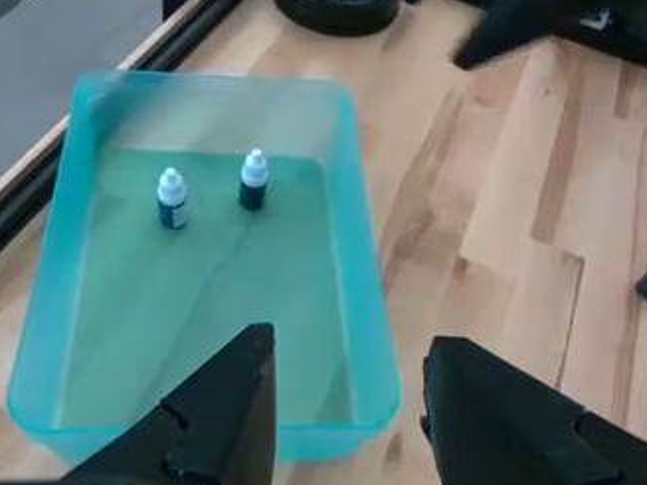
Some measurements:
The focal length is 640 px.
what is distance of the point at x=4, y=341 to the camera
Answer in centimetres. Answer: 37.2 centimetres
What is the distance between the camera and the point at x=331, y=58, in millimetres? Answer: 582 millimetres
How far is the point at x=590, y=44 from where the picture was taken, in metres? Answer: 0.649 metres
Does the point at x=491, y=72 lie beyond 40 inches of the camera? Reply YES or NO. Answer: NO
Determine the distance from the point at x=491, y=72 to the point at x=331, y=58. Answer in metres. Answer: 0.151 metres
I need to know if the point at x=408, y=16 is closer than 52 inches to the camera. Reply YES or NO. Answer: YES
